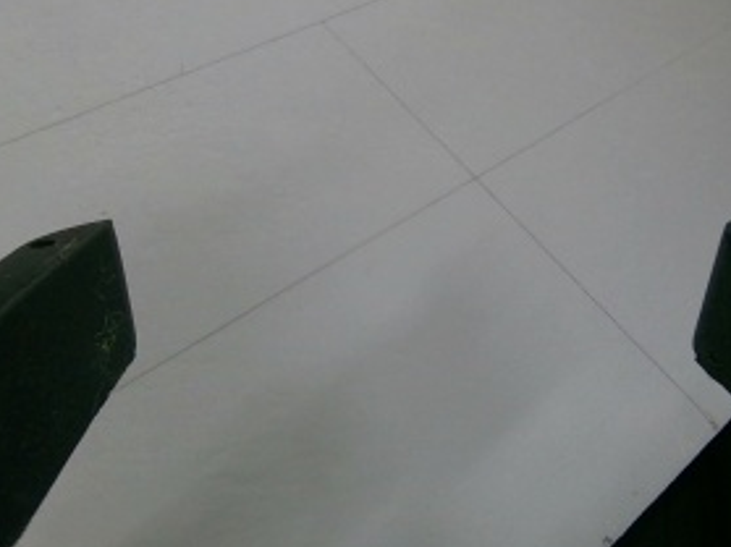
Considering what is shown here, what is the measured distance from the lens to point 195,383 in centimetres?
15.3

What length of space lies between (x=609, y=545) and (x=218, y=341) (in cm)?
11.7

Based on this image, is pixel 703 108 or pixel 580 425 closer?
pixel 580 425

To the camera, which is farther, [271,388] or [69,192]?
[69,192]

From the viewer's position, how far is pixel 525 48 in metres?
0.234

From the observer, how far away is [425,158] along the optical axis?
0.200 meters

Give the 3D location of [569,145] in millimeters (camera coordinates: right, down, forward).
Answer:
(76, -48, 210)

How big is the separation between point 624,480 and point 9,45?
0.807ft

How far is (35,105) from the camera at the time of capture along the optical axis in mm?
193

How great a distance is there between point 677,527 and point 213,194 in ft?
0.540

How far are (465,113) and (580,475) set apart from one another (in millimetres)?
131

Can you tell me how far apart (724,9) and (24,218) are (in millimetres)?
303

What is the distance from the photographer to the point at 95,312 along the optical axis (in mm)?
81

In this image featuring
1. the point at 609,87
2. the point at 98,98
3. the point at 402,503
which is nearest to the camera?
the point at 402,503

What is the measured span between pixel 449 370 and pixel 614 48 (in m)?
0.167

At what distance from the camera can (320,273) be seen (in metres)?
0.173

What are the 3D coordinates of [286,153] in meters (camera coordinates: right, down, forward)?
(-0.026, -0.041, 0.194)

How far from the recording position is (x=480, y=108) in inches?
8.43

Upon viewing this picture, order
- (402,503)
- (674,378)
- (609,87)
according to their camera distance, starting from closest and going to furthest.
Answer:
(402,503) → (674,378) → (609,87)

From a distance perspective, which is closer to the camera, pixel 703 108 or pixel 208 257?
pixel 208 257

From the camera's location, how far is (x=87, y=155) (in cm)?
18.5

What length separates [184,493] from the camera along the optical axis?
13.9 centimetres

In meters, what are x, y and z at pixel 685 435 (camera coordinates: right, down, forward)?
(0.092, 0.047, 0.160)
